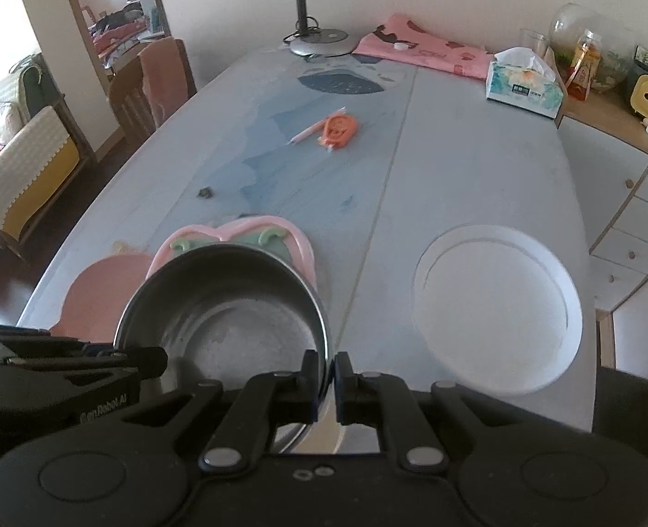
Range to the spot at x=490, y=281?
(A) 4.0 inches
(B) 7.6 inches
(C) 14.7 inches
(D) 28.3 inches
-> C
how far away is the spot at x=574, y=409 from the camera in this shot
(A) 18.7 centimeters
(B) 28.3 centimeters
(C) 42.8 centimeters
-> B
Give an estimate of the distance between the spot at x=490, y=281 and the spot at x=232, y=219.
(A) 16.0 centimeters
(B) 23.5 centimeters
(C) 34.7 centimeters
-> C
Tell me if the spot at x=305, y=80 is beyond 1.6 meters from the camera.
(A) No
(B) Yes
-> A
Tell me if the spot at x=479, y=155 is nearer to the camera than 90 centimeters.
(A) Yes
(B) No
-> A
